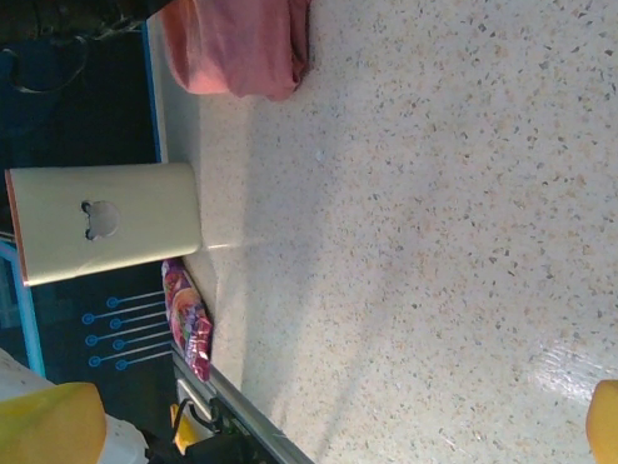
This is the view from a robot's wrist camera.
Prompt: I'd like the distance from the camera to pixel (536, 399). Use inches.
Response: 9.1 inches

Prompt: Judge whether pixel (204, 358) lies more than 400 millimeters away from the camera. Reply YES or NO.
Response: YES

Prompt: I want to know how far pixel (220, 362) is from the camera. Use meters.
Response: 0.652 meters

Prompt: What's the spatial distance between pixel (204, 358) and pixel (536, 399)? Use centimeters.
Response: 51.4 centimeters

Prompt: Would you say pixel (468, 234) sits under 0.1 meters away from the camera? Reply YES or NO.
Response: NO

